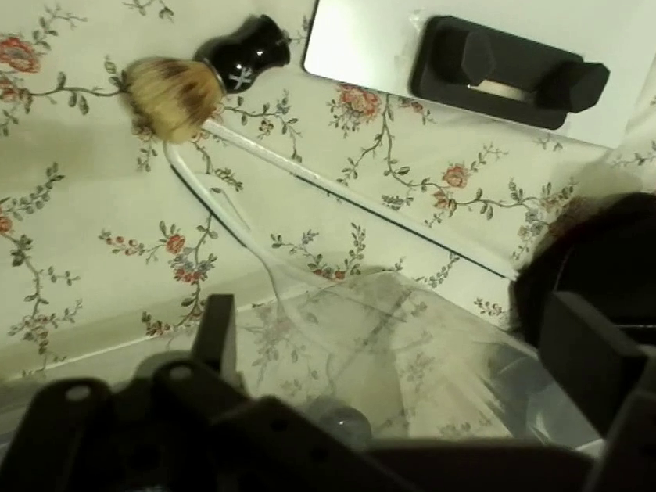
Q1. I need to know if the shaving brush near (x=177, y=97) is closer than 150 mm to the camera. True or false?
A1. false

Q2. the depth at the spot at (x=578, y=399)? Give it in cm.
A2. Roughly 14 cm from the viewpoint.

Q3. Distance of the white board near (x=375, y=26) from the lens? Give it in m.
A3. 0.43 m or so.

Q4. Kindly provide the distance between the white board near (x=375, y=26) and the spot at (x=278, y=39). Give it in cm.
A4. Around 8 cm, point to point.

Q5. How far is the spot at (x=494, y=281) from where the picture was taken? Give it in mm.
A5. 537 mm or so.

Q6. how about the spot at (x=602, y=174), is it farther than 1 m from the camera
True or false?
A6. false

